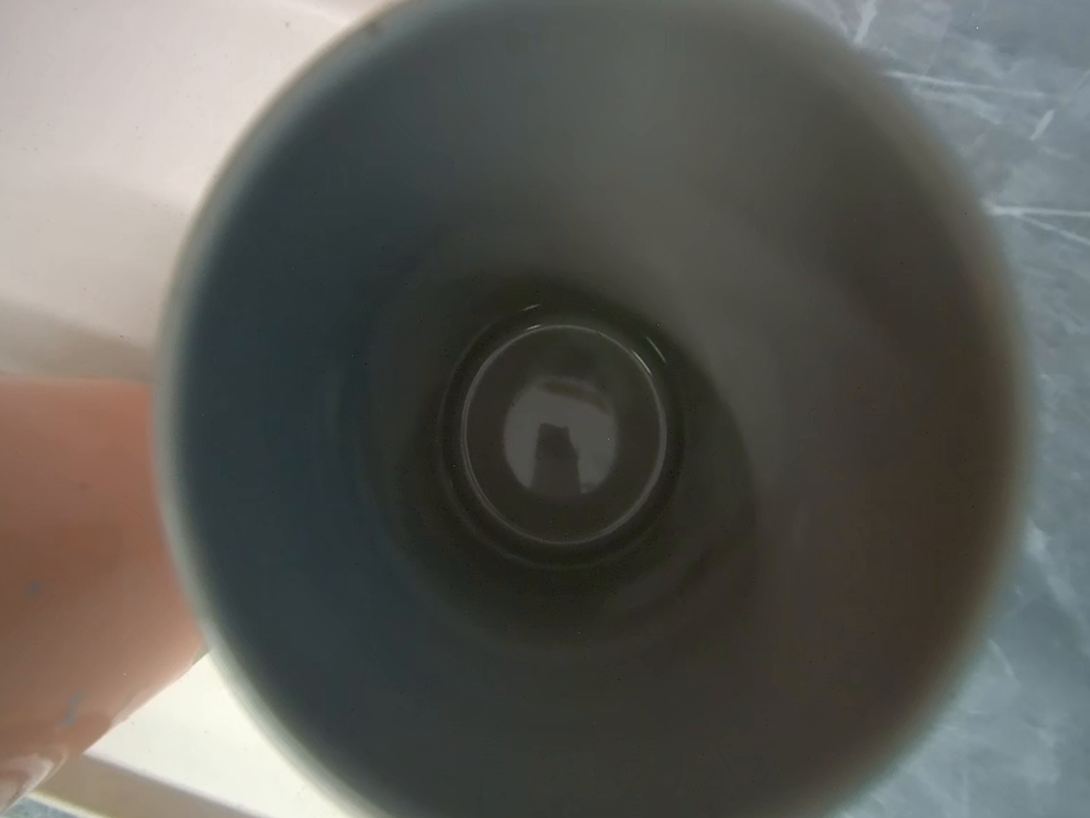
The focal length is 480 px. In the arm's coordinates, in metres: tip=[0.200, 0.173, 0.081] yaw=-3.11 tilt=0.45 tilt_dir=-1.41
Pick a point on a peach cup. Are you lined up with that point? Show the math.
Peach cup: pixel (44, 534)
Going straight down, the gripper lands at: (564, 547)
Offset right in the picture ≈ -0.093 m
Offset up in the picture ≈ 0.027 m
Picture right, in the arm's axes = (cos(yaw), sin(yaw)) = (cos(-3.11), sin(-3.11)) = (-1.000, -0.032)
Picture up, in the arm's axes = (-sin(yaw), cos(yaw)) = (0.032, -1.000)
Move = offset right · picture right + offset up · picture up = -0.093 · (-1.000, -0.032) + 0.027 · (0.032, -1.000) = (0.094, -0.024) m
Goal = tip + move = (0.200, 0.173) + (0.094, -0.024) = (0.294, 0.149) m
Distance to move = √(0.094² + (-0.024)²) = 0.097 m
Lined up (within 0.02 m)? 0.097 ≥ 0.02, so no
